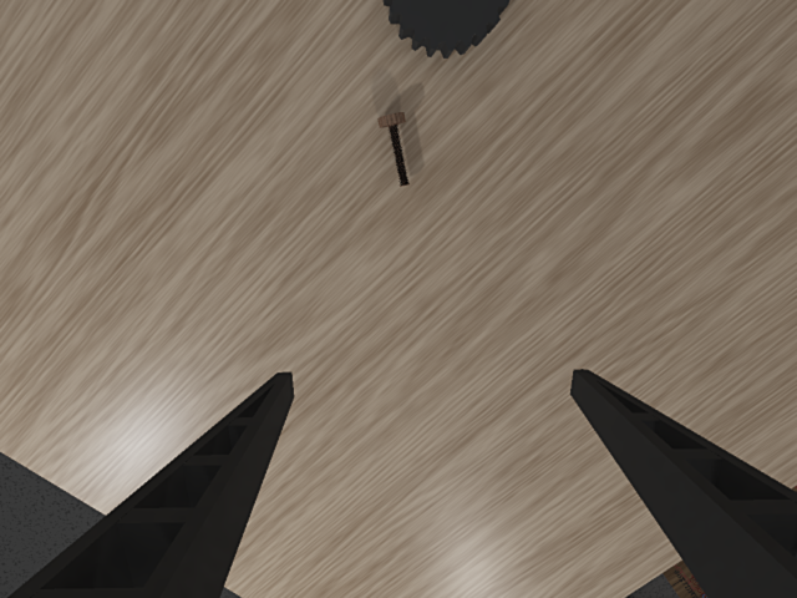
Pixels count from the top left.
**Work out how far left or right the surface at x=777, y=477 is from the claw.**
0.24 m right.

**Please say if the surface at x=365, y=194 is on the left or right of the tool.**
Left!

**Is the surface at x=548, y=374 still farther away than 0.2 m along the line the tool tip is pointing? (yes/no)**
no

